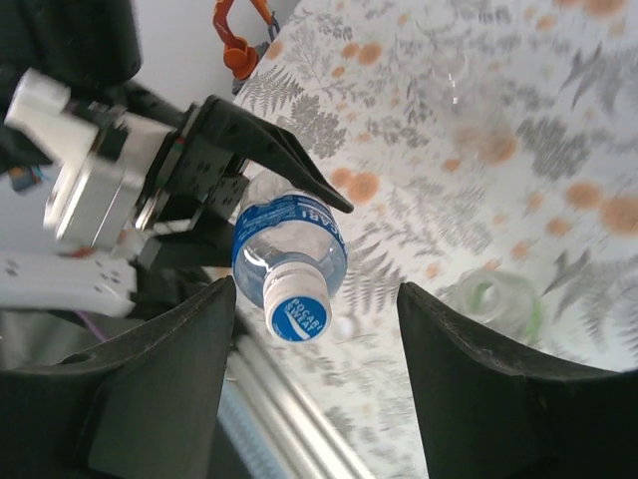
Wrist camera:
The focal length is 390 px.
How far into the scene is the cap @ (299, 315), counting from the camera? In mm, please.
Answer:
About 171 mm.
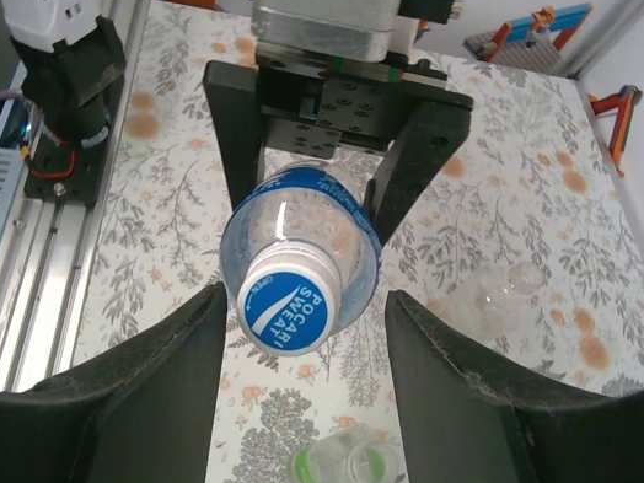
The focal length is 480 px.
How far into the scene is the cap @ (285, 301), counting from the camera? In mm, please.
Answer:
About 138 mm.
